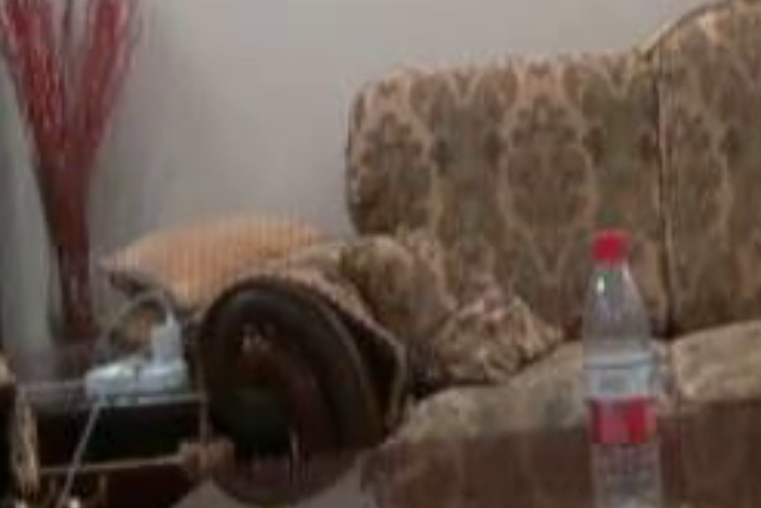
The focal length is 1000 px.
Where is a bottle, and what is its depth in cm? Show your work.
Location: (623, 389)
Edge pixels: (585, 382), (659, 377)
Size in pixels = √((659 − 585)² + (382 − 377)²) = 74 px
Actual size ≈ 6.7 cm
Depth = focal length × actual size / size in pixels = 1000 × 6.7 / 74 = 90.5 cm
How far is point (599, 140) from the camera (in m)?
2.261
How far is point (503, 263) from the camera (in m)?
2.249
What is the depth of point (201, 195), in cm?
271.4
